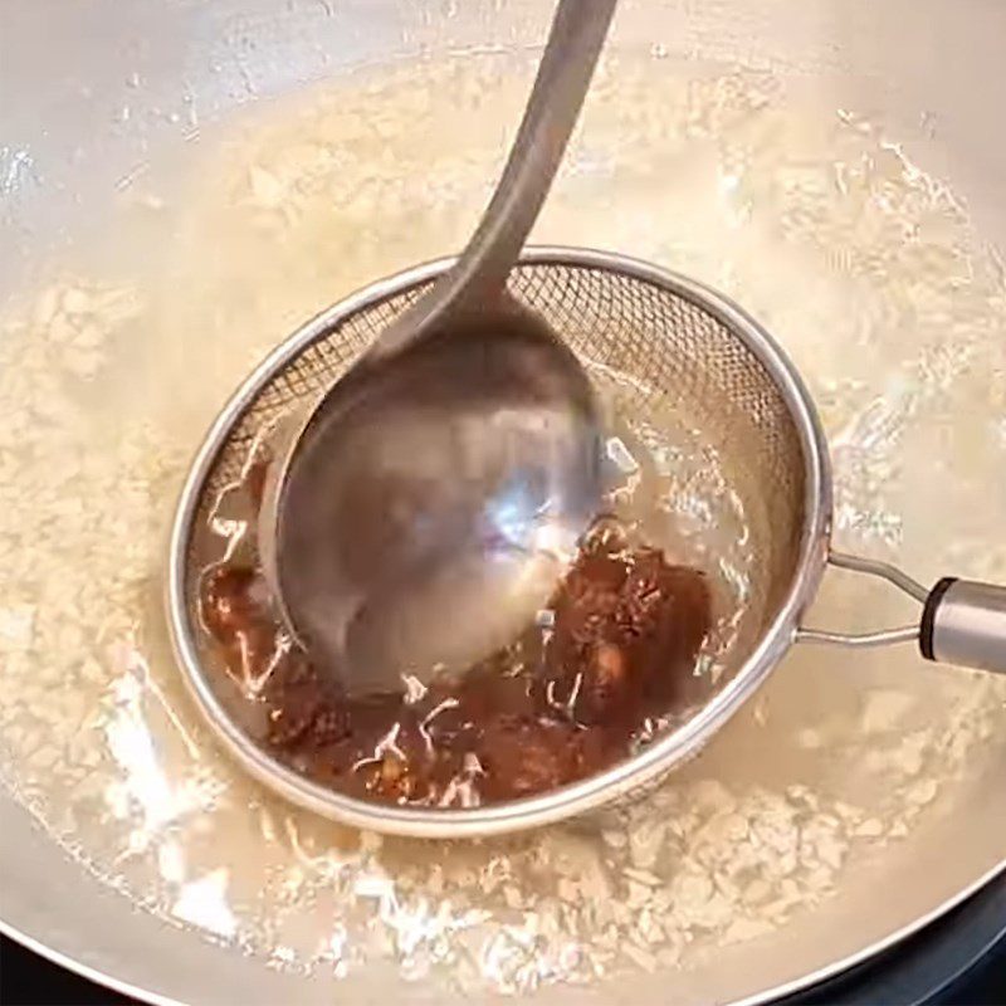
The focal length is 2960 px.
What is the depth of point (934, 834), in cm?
68.5
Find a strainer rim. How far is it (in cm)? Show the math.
Position in the image: (614, 773)
Opposite edges: (201, 708), (825, 442)
Apparent size = sqrt((825 - 201)^2 + (708 - 442)^2) = 678 px
Physical size ≈ 16.0 cm
Depth = focal length * physical size / apparent size = 2960 * 16.0 / 678 = 69.9 cm
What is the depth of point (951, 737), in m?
0.707
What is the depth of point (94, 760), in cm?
73.0
